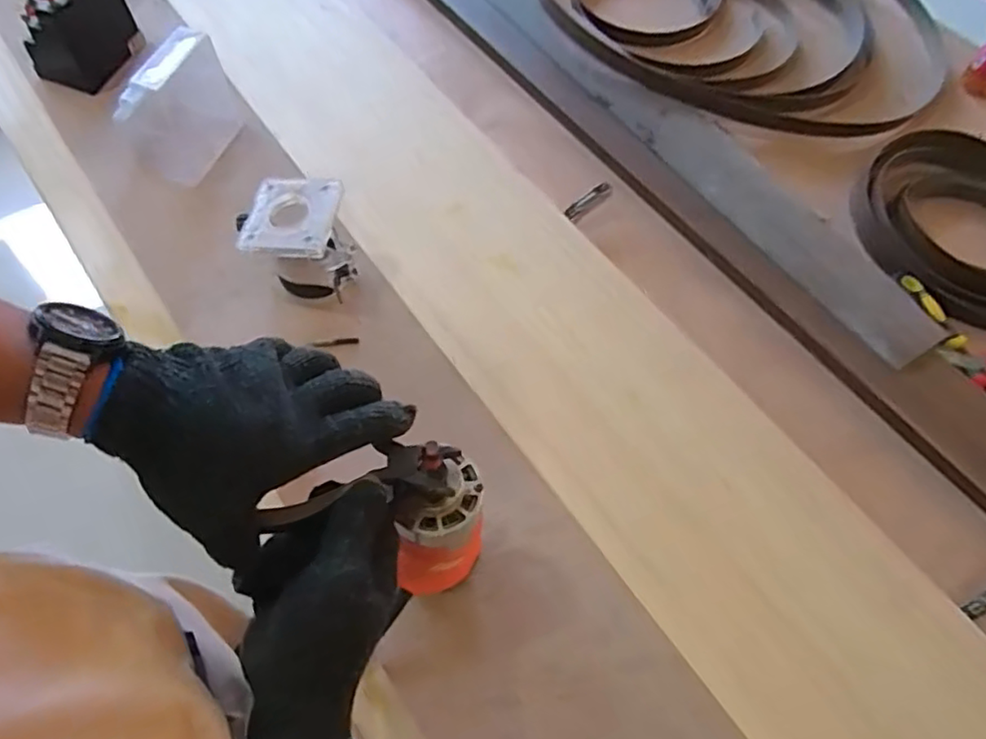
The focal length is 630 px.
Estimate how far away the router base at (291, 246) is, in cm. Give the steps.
Endpoints: (304, 178), (304, 300)
Real span ≈ 12.4 cm
Span in the image = 300 − 178 = 122 px
Depth = focal length × real span / span in the image = 630 × 12.4 / 122 = 64.0 cm
